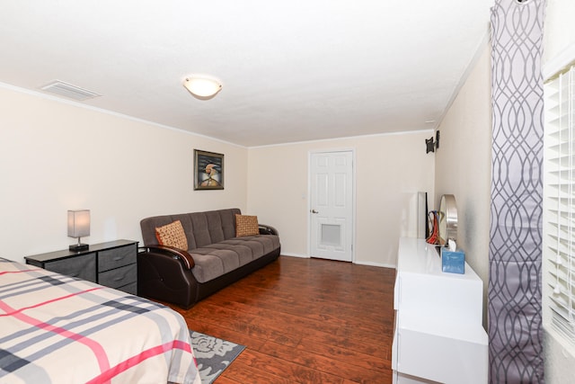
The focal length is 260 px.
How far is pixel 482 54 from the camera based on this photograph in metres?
1.72

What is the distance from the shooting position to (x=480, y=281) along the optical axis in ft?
4.88

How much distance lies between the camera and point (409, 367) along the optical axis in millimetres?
1513

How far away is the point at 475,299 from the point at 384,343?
1.08 metres

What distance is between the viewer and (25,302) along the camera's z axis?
1.36 metres

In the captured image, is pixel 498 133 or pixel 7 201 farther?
pixel 7 201

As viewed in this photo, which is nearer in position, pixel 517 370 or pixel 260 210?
pixel 517 370

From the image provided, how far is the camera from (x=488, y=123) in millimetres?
1586

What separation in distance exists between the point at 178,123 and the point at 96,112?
0.98 meters

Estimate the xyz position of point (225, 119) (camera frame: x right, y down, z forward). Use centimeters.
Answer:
(-84, -99, 351)

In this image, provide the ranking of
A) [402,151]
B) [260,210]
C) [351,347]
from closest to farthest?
[351,347], [402,151], [260,210]

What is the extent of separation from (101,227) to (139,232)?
1.63 ft

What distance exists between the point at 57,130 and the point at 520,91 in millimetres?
3854

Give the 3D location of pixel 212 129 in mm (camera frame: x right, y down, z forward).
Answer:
(-1206, -997, 4141)

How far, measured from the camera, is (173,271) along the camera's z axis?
296 centimetres

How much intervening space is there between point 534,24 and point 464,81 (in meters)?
1.08

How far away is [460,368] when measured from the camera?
1404mm

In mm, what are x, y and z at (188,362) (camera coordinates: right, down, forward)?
(-511, 879, 1326)

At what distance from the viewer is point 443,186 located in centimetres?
317

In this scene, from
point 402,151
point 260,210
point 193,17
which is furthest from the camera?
point 260,210

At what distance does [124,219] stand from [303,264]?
2918 millimetres

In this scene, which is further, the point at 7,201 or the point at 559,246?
the point at 7,201

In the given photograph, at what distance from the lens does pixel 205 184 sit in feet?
15.2
